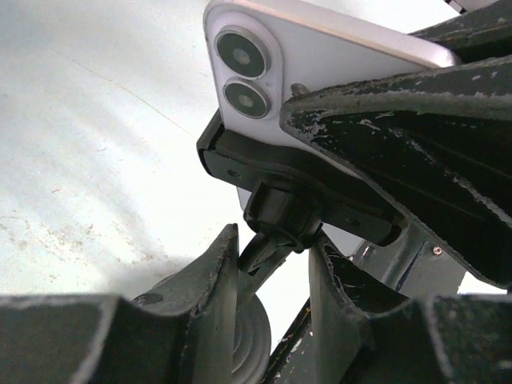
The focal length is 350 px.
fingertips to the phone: 0.083m.
